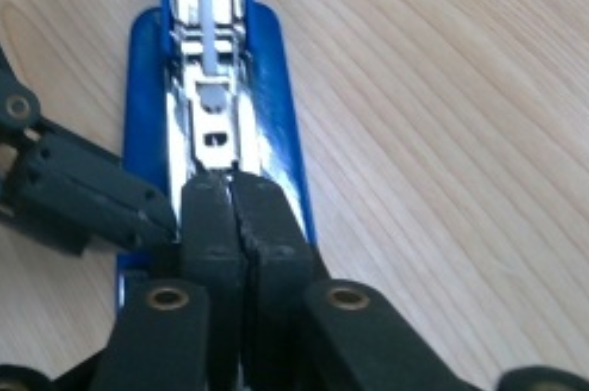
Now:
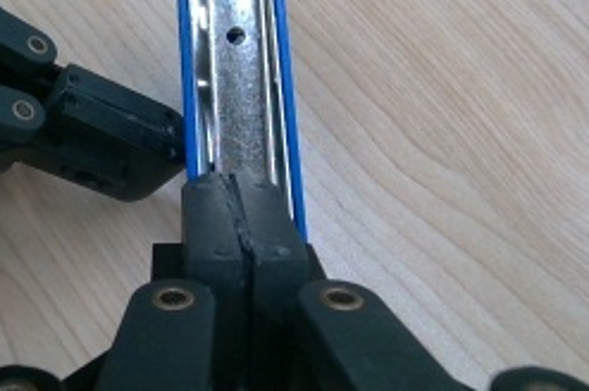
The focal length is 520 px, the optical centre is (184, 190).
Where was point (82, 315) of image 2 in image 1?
[74, 37]
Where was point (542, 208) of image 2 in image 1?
out of view
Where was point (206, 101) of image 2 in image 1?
moved
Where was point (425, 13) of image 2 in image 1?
out of view
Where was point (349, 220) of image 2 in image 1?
out of view
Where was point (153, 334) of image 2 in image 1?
on the gripper
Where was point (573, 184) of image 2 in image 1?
out of view
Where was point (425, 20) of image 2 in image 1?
out of view
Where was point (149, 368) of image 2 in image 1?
on the gripper
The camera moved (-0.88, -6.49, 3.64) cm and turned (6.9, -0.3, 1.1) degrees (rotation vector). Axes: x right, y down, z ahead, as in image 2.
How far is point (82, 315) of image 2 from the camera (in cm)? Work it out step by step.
Same point in image 1: (74, 37)
Lens distortion: small
Without the rotation = (74, 37) rotated by (-6.9, 0.3, -1.1) degrees = (78, 105)
Shift in y = 105 − 315 = -210 px
Pixels from centre = 105 − 190 = -85 px
Depth = (focal length × move down − pixels from centre × move ahead) ÷ shift = (520 × (-6.49) − (-85) × 3.64) ÷ (-210) = (-3374.8 − (-309.4)) ÷ (-210) = -3065.4 ÷ (-210) = 14.6 cm
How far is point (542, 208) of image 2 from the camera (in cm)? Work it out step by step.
Same point in image 1: out of view, so can't triangulate
Estimated depth ≈ 15.2 cm
